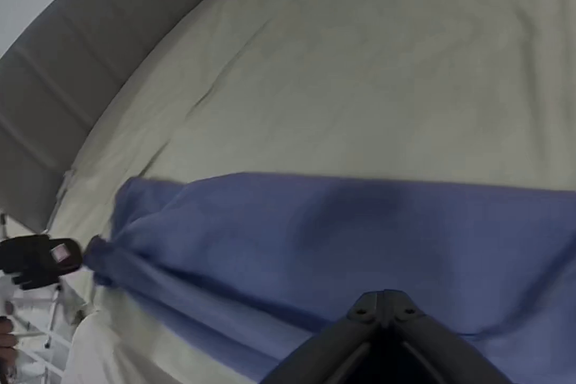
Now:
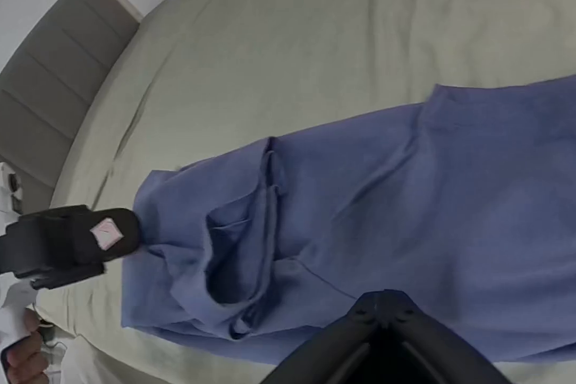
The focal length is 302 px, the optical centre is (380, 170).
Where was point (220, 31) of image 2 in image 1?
[333, 22]
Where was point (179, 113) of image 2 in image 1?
[279, 103]
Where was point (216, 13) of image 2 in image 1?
[324, 0]
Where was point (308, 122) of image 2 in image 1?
[465, 174]
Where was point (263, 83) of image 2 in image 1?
[402, 106]
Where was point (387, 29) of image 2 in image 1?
[548, 92]
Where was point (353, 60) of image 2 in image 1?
[515, 117]
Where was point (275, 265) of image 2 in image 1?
hidden
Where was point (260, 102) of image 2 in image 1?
[399, 128]
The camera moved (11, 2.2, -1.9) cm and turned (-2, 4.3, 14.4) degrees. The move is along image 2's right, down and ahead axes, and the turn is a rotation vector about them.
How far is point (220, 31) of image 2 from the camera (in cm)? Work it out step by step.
Match in image 1: (333, 22)
Lens distortion: too large to triangulate
Depth by eye ≈ 42.6 cm
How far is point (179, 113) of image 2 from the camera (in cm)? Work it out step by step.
Match in image 1: (279, 103)
Lens distortion: too large to triangulate
Depth by eye ≈ 34.9 cm
